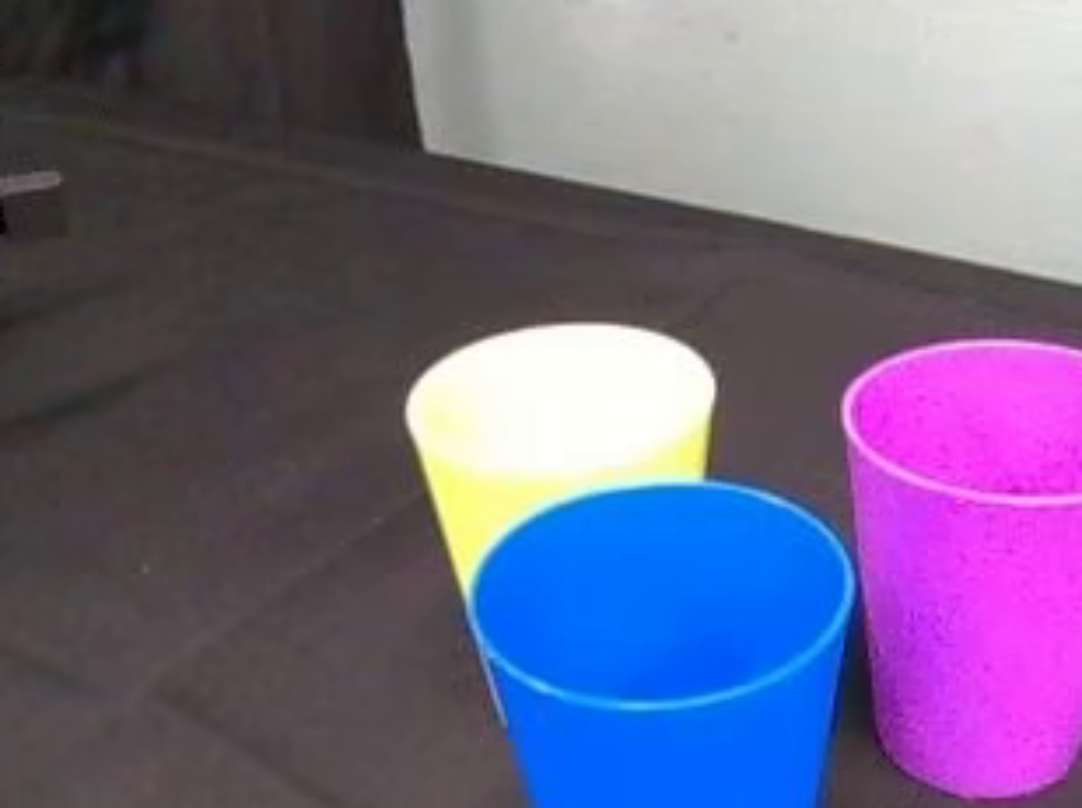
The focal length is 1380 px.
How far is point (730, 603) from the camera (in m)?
0.262
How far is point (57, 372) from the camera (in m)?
0.506
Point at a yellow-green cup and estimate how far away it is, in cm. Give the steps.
Location: (537, 414)
Endpoints: (429, 485), (697, 357)
Size in pixels = √((697 - 429)² + (485 - 357)²) = 297 px
Actual size ≈ 6.4 cm
Depth = focal length × actual size / size in pixels = 1380 × 6.4 / 297 = 29.7 cm
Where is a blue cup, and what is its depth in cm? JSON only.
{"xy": [660, 624], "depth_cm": 26.8}
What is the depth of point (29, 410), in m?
0.480
